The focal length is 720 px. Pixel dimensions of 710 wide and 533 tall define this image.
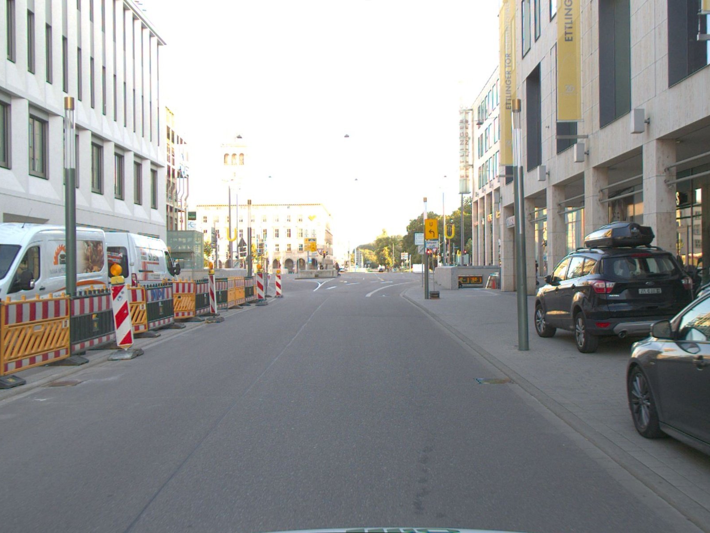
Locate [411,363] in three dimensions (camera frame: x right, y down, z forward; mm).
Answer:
(927, 1521, 11756)

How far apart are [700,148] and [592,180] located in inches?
169

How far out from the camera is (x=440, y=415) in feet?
25.3

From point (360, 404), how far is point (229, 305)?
56.1 ft

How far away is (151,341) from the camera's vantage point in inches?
617

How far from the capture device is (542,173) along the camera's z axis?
1094 inches

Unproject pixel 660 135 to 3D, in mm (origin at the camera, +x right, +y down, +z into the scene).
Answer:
(7423, -3034, 17321)

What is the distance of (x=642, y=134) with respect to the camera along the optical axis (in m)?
17.8

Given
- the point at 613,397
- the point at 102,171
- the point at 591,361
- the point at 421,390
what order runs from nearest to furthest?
the point at 613,397
the point at 421,390
the point at 591,361
the point at 102,171

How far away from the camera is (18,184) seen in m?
22.4

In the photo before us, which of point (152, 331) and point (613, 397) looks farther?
point (152, 331)

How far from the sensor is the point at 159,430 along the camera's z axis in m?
7.08

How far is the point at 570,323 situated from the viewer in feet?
42.6

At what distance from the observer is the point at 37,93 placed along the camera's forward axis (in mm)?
23631

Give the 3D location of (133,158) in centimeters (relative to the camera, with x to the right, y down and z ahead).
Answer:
(-1016, -472, 3300)

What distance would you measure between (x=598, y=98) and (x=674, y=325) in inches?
698

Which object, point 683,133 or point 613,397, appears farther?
point 683,133

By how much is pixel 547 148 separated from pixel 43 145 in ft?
61.1

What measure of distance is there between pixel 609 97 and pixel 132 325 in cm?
1525

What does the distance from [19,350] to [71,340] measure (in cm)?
164

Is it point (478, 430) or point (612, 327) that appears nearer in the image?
point (478, 430)

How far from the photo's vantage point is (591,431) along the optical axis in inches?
268

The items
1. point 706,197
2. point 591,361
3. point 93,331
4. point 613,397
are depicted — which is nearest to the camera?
point 613,397
